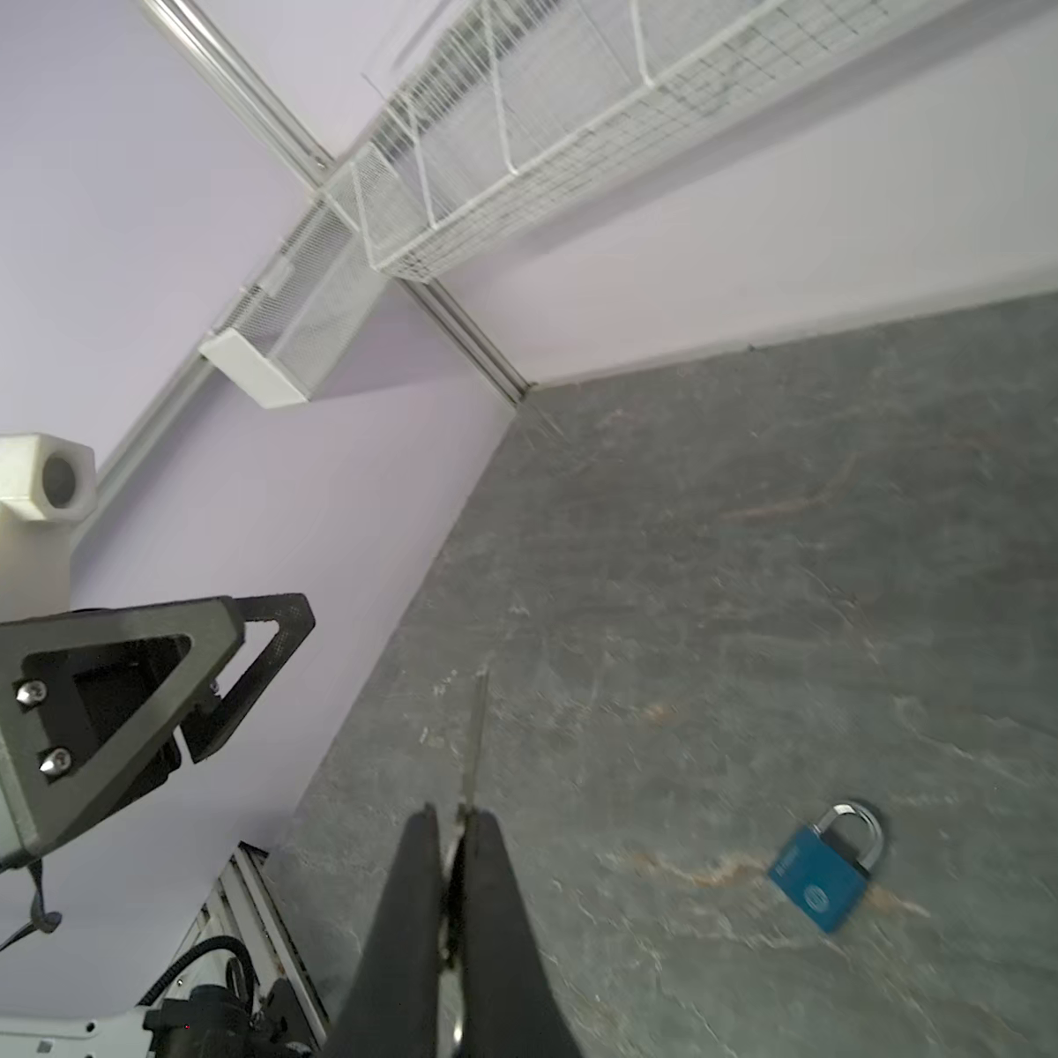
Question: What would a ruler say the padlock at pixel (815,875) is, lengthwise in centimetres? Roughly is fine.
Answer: 7 cm

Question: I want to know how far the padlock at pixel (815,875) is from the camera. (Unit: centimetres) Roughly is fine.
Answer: 32 cm

